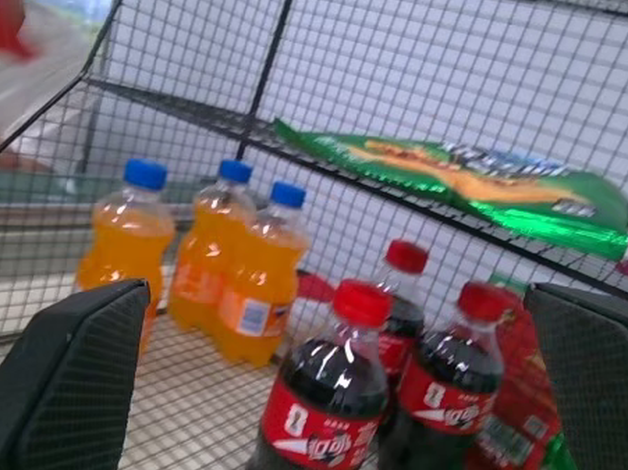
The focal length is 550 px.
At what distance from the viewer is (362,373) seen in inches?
11.09

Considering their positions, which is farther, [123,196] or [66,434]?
[123,196]

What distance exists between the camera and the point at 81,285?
372mm

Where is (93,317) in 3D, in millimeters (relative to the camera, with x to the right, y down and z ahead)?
(-30, 11, 73)

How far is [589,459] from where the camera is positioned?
82 mm

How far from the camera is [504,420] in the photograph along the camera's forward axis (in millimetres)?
423

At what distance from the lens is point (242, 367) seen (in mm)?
457

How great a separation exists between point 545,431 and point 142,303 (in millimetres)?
403

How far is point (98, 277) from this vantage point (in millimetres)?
365

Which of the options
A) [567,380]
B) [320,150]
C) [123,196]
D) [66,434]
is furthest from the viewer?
[123,196]

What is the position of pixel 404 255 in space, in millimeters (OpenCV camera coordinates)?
(63, 14, 388)

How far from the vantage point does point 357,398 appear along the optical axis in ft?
0.909

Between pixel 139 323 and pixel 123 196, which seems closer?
pixel 139 323

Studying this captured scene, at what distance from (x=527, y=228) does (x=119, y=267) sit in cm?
26.3

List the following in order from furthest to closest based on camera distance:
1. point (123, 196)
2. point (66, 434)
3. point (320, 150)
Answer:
point (123, 196), point (320, 150), point (66, 434)

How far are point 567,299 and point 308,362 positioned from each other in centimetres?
20.2

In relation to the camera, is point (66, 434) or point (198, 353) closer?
point (66, 434)

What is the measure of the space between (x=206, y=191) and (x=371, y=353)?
0.801ft

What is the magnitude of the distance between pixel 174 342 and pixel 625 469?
1.416ft

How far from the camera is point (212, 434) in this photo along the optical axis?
1.210 ft

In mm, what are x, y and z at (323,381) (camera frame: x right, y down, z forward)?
(5, 74, 276)

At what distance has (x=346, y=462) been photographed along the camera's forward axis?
28.4cm
